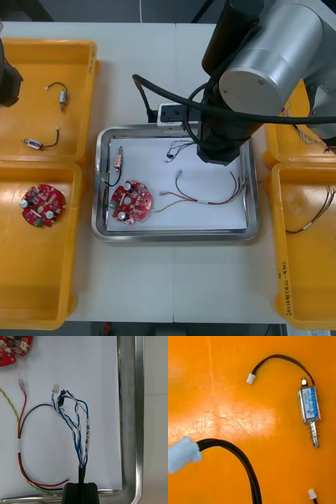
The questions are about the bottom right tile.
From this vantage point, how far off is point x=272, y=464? ~0.258 meters
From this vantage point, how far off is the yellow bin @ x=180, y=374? ~0.273 meters
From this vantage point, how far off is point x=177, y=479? ~0.267 meters
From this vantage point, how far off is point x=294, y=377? ~0.261 meters
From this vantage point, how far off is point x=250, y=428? ~0.262 meters
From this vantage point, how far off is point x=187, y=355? ~0.274 meters
